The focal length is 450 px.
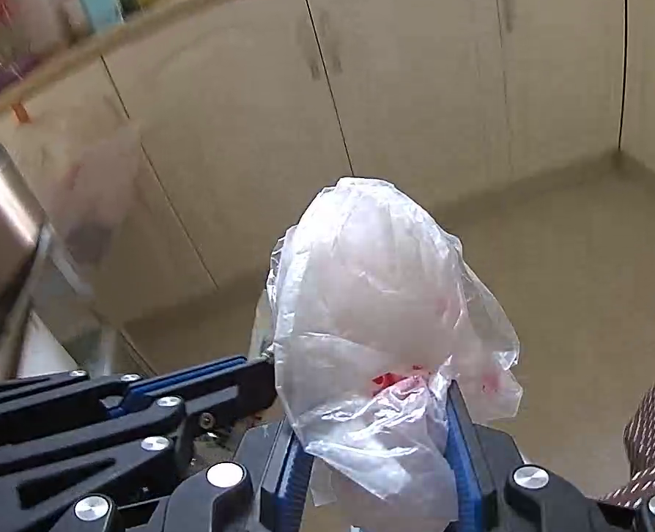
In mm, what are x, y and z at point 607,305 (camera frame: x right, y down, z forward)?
(631, 88, 882)

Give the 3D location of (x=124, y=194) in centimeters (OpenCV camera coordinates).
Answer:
(-42.7, -15.0, 87.4)

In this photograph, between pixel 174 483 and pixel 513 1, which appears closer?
pixel 174 483

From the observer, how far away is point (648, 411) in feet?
1.117

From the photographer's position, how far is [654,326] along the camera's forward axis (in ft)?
2.625

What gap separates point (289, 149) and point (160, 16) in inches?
16.18

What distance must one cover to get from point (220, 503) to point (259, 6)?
89.9 centimetres

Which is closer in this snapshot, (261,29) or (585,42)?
(261,29)

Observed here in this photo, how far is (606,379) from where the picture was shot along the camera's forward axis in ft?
2.487

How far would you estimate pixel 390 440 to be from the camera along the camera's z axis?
9.1 centimetres

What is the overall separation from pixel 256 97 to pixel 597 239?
2.990ft

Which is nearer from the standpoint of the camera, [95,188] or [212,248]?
[95,188]

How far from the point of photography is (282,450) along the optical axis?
0.088m

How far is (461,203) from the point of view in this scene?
1.180m

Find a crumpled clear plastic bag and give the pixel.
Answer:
(376, 284)

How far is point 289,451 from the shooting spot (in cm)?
8.9

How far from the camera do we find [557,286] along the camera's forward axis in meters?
0.966

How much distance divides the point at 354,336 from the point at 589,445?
31.62 inches
